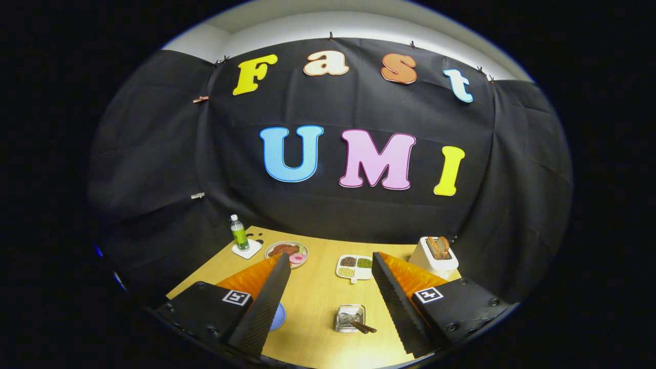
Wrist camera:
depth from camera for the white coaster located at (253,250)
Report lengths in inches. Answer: Its depth is about 29.3 in.
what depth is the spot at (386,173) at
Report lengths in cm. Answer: It's about 76.9 cm away.
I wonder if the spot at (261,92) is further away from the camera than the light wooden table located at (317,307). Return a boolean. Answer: true
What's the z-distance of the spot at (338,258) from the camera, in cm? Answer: Around 73.8 cm.
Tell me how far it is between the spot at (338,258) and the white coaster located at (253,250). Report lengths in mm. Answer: I'd say 430 mm.
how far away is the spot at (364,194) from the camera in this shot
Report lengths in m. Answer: The spot at (364,194) sits about 0.823 m away.
